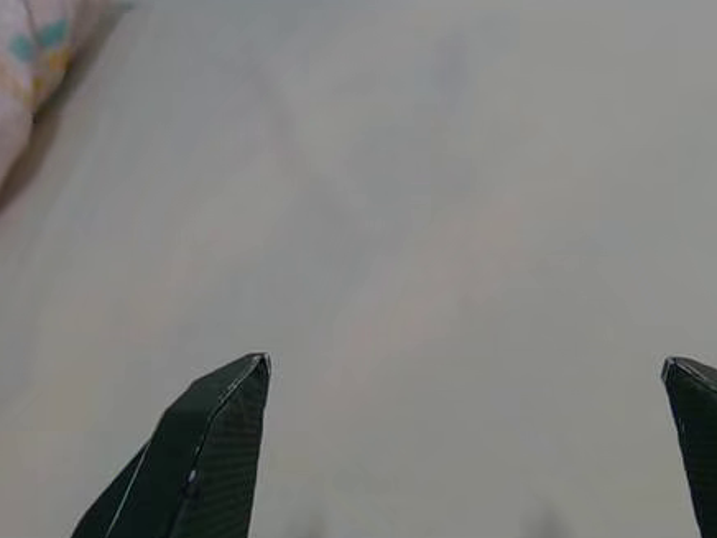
larger camera distance the point at (64, 290) or the point at (45, 109): The point at (45, 109)
range offset the point at (43, 84) behind the point at (2, 242): 6.7cm
the point at (96, 119) to the point at (45, 109) straight line: 5.8cm
line length the point at (64, 290) to the point at (43, 84): 18.7cm
distance from camera to the point at (22, 219): 40.1cm
lens-to-point at (96, 119) distance: 46.3cm
depth at the point at (268, 147): 36.9cm
